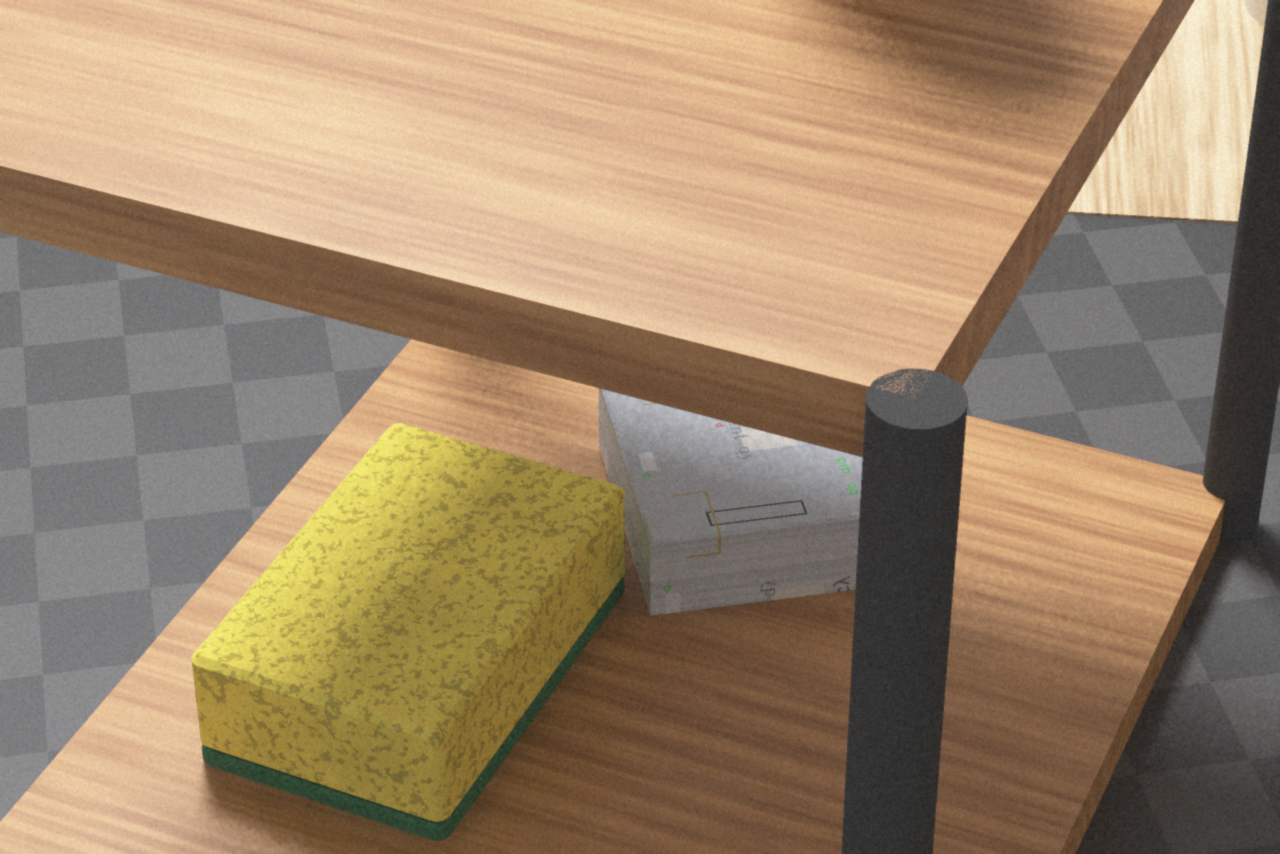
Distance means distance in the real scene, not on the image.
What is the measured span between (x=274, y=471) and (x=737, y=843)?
226 mm

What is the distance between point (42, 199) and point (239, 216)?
0.04 metres

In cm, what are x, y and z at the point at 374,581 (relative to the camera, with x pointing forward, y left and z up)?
(85.0, 7.1, -4.1)

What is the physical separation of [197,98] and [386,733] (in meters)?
0.22

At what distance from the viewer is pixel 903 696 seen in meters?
0.59

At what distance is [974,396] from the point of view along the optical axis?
1.01 m

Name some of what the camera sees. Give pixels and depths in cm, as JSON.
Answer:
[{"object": "sponge", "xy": [411, 630], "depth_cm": 83.4}]

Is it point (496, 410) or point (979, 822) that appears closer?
point (979, 822)

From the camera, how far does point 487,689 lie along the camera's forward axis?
824mm

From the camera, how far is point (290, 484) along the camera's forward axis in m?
0.94

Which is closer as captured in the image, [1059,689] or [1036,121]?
[1036,121]

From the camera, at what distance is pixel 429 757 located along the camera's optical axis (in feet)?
2.65

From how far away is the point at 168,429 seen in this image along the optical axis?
0.99 metres

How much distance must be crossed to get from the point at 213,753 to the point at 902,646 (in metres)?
0.31

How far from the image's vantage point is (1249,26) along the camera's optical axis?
1191mm

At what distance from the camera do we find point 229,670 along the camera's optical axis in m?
0.82

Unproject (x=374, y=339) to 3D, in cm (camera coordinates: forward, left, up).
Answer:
(103.2, 8.6, 2.8)

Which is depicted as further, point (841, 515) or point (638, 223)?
point (841, 515)
